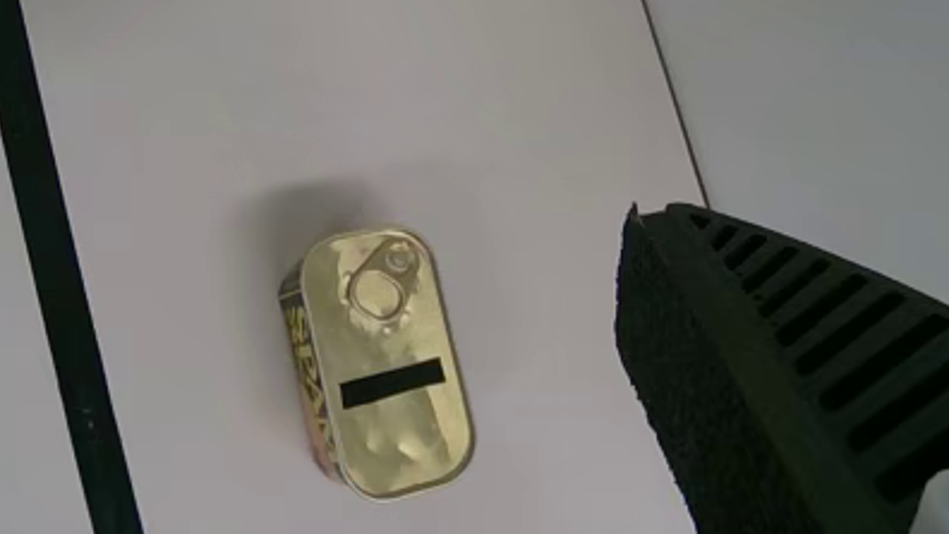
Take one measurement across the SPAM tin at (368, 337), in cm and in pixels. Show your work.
True span ≈ 10.1 cm
Opposite edges: (343, 232), (407, 495)
Span in the image = √((407 − 343)² + (495 − 232)²) = 271 px
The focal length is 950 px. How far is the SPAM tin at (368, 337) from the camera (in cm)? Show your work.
Depth = focal length × true span ÷ span in the image = 950 × 10.1 ÷ 271 = 35.4 cm
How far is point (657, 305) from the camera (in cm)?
10.3
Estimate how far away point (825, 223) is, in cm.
42.1
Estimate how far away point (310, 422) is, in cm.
38.4
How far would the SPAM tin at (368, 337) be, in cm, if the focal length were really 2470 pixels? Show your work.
Depth = focal length × true span ÷ span in the image = 2470 × 10.1 ÷ 271 = 92.1 cm
